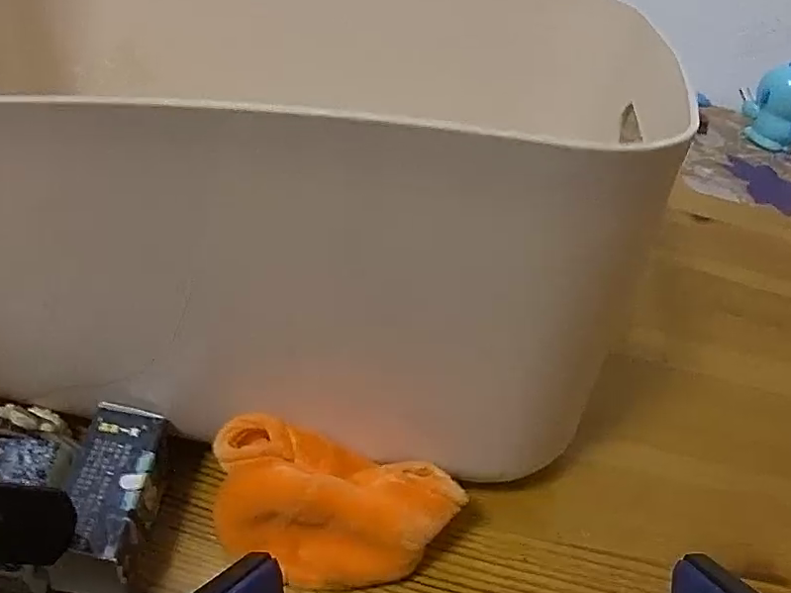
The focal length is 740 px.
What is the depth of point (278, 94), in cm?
32.5
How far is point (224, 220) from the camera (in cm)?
15.1
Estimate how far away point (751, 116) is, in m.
0.504
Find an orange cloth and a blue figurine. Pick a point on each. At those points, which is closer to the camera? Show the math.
Orange cloth: at (341, 519), depth ≈ 18.1 cm
Blue figurine: at (786, 94), depth ≈ 47.4 cm
Comparison: 18.1 < 47.4
Answer: orange cloth
